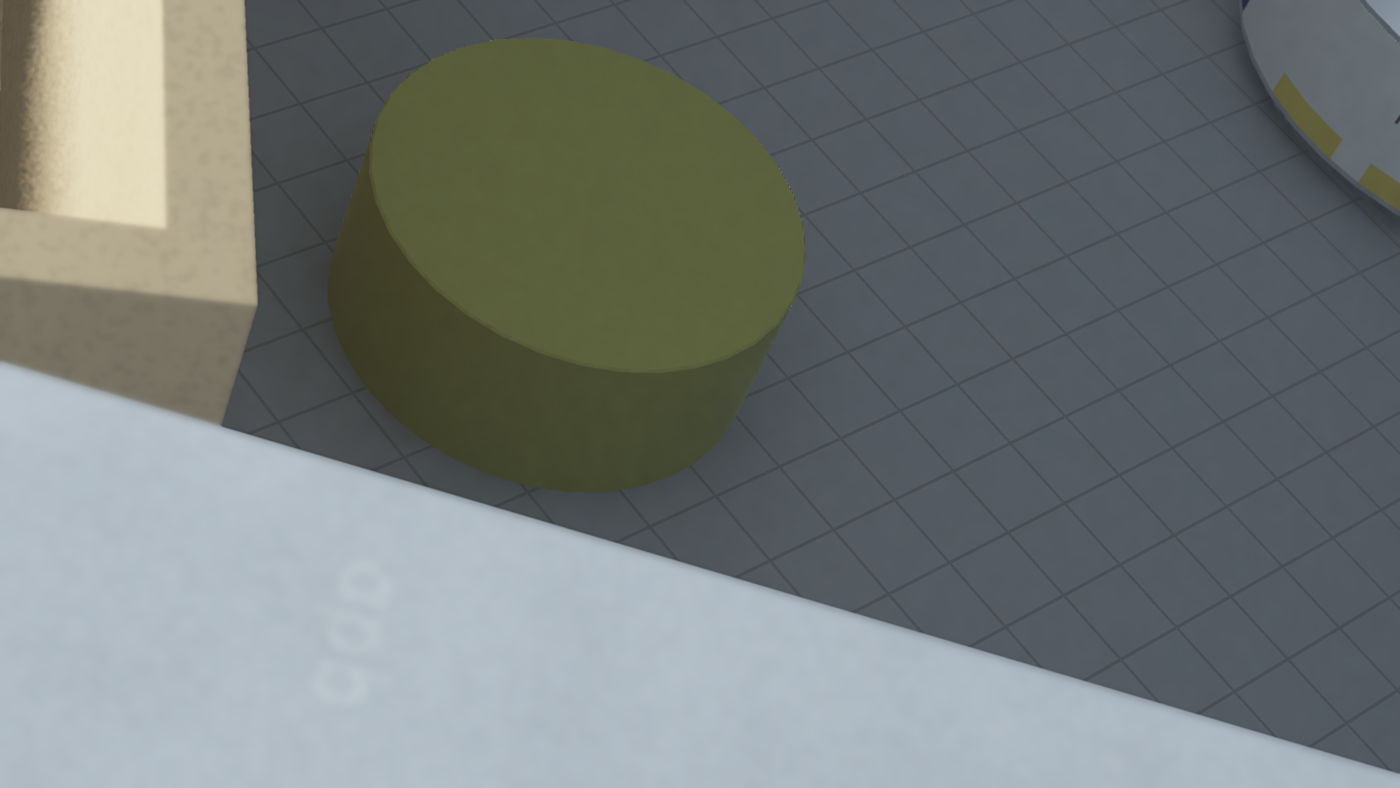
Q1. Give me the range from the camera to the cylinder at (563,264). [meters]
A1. Roughly 0.371 m.

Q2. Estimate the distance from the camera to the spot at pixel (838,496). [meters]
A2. Its depth is about 0.395 m.

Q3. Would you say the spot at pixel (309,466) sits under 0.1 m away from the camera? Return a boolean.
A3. false

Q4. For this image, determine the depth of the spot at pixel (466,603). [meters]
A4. It's about 0.164 m away.

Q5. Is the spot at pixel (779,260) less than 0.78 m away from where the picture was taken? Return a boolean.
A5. true

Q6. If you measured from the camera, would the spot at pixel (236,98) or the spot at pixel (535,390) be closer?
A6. The spot at pixel (236,98) is nearer the lens.

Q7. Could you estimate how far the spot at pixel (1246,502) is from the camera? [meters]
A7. The spot at pixel (1246,502) sits about 0.420 m away.

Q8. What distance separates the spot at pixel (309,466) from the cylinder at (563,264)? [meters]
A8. My estimate is 0.206 m.

